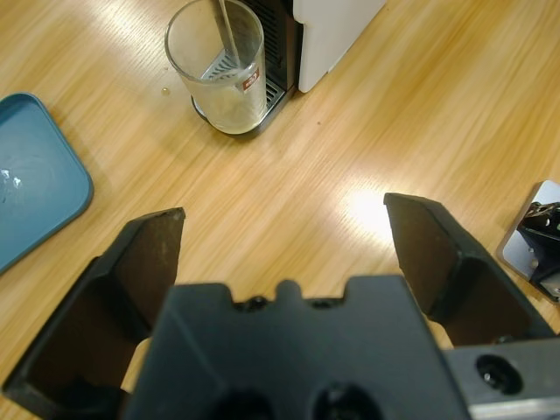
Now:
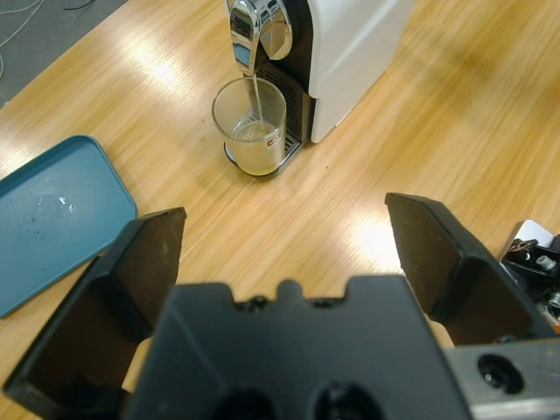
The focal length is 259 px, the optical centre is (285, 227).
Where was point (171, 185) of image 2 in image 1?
[132, 149]
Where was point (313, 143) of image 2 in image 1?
[302, 93]
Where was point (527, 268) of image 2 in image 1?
[546, 235]
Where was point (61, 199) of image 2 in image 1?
[4, 172]
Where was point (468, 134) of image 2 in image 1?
[483, 81]
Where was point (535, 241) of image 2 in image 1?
[557, 204]
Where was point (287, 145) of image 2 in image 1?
[269, 95]
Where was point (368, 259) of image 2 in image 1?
[368, 231]
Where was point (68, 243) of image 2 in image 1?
[16, 224]
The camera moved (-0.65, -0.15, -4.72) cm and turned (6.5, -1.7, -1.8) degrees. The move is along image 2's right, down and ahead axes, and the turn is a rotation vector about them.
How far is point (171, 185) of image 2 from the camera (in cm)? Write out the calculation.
Match in image 1: (132, 149)
Lens distortion: small
Corrected for the turn = (132, 149) rotated by (-6.5, 1.7, 1.8) degrees = (148, 177)
Parallax in x = 148 - 171 = -23 px
Pixels from centre = 148 - 285 = -137 px
Depth = (focal length * move right - pixels from centre * move ahead) / parallax = (259 * (-0.65) - (-137) * (-4.72)) / (-23) = (-168.35 - 646.64) / (-23) = -814.99 / (-23) = 35.4 cm
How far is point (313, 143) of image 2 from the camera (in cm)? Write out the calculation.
Match in image 1: (302, 93)
Lens distortion: small
Corrected for the turn = (302, 93) rotated by (-6.5, 1.7, 1.8) degrees = (312, 129)
Parallax in y = 129 - 143 = -14 px
Pixels from centre = 129 - 227 = -98 px
Depth = (focal length * move down - pixels from centre * move ahead) / parallax = (259 * (-0.15) - (-98) * (-4.72)) / (-14) = (-38.85 - 462.56) / (-14) = -501.41 / (-14) = 35.8 cm
